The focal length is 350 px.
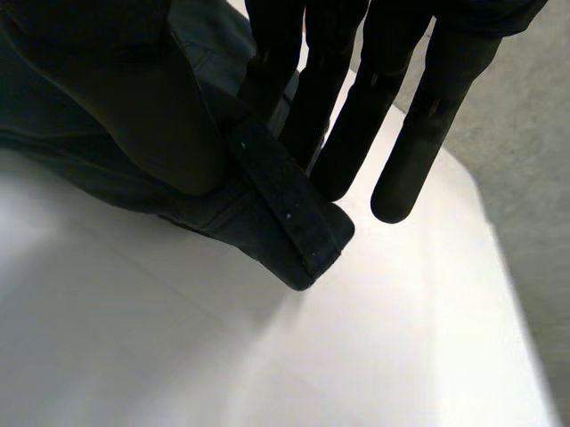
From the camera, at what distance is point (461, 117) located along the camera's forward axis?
0.604m
